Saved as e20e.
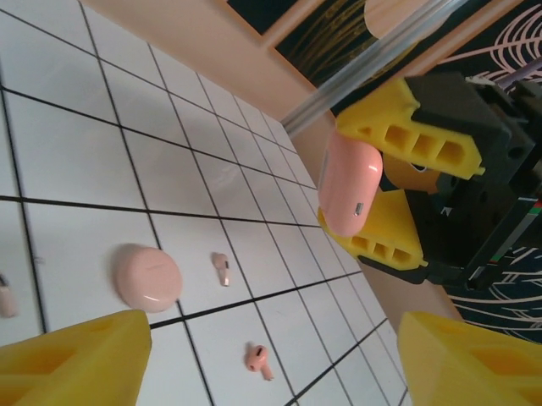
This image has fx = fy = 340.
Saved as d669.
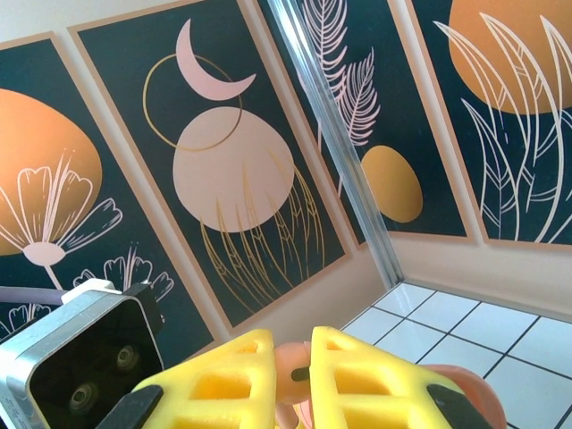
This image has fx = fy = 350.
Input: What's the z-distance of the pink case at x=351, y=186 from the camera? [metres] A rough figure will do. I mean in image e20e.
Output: 0.16
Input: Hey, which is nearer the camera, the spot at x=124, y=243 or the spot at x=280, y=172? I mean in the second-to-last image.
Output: spot at x=124, y=243
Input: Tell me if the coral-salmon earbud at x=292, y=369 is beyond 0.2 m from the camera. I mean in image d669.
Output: nope
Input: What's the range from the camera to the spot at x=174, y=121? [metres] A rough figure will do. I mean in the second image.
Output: 0.67
